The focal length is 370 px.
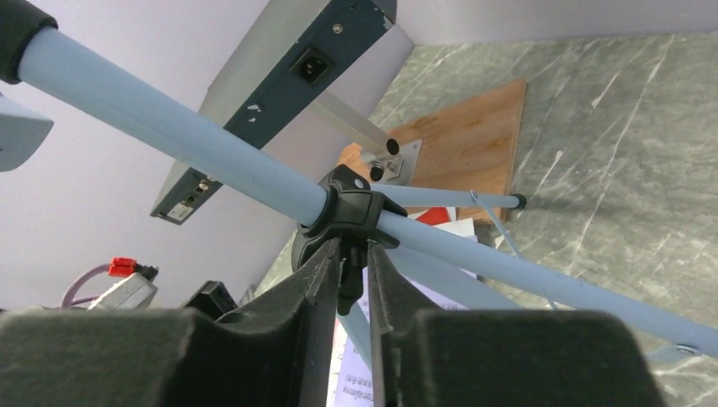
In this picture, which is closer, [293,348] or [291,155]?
[293,348]

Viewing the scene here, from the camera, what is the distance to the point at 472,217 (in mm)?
468

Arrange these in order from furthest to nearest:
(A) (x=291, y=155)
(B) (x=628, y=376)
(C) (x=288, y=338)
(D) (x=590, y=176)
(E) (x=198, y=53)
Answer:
(A) (x=291, y=155)
(E) (x=198, y=53)
(D) (x=590, y=176)
(C) (x=288, y=338)
(B) (x=628, y=376)

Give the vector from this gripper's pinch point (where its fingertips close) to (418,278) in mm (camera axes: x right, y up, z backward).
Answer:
(34, -22, -45)

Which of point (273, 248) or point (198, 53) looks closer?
point (198, 53)

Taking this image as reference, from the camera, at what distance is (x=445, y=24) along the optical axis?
0.687m

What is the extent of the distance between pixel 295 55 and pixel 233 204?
23.69 inches

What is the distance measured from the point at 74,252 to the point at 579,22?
94.3cm

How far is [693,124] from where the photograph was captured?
338 millimetres

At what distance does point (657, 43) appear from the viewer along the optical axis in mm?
402

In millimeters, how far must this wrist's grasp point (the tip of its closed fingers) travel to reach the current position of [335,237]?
8

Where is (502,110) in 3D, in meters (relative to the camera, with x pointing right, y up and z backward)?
(0.193, 0.129, -0.518)

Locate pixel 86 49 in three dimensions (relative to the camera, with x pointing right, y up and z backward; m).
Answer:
(-0.087, 0.048, -0.114)

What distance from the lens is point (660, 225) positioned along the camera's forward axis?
321 mm

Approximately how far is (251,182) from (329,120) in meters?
0.397

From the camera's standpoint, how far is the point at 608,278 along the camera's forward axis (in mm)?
332

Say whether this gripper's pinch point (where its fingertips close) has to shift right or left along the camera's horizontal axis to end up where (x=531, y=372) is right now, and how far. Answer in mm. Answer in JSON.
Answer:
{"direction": "right", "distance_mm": 19}

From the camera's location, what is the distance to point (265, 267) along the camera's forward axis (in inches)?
35.33

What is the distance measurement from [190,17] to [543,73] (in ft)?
2.005

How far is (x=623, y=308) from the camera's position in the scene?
0.165 meters

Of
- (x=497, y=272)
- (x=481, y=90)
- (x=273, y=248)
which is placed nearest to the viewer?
(x=497, y=272)

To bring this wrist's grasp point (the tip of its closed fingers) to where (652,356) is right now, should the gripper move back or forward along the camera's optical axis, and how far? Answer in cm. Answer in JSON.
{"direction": "forward", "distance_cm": 12.5}

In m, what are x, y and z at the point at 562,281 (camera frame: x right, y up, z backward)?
(0.087, -0.035, -0.162)

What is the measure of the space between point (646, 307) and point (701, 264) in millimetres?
180

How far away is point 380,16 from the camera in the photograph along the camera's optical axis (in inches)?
9.82

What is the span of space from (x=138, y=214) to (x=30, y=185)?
6.83 inches

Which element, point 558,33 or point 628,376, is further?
point 558,33
